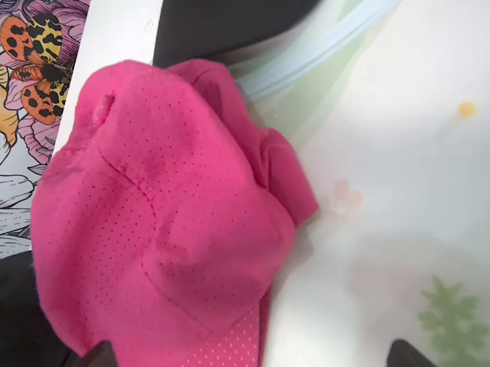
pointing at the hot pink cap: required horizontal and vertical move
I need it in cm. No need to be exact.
left: 4 cm, up: 3 cm
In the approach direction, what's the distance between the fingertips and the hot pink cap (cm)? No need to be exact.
around 5 cm
